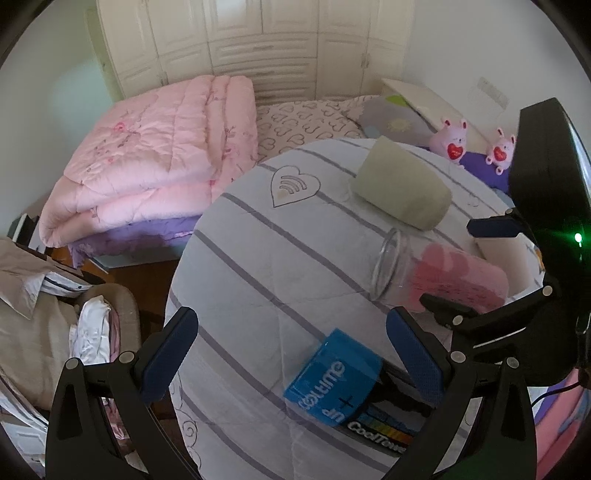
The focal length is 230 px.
### Farther one, the spot at <451, 181> or the spot at <186, 74>? Answer in a sentence.
I'd go with the spot at <186, 74>.

### What's the distance to the spot at <163, 250> from the camera position, in inches? Tell me briefly.
Approximately 34.7 in.

### Would the spot at <381, 307> be farther from the viewpoint than the spot at <117, 287>? Write 1 for yes and 0 for no.
0

### Report the depth value at the spot at <397, 126>. Measure in inches. Answer in a sentence.
It's roughly 35.0 in from the lens.

### Could you estimate how far the spot at <449, 278> is from the camera, in inches? Answer in a sentence.
The spot at <449, 278> sits about 5.8 in away.

### Between the spot at <163, 250> and the spot at <381, 307>, how far is it, in inches? Tell me briefly.
Around 36.8 in.

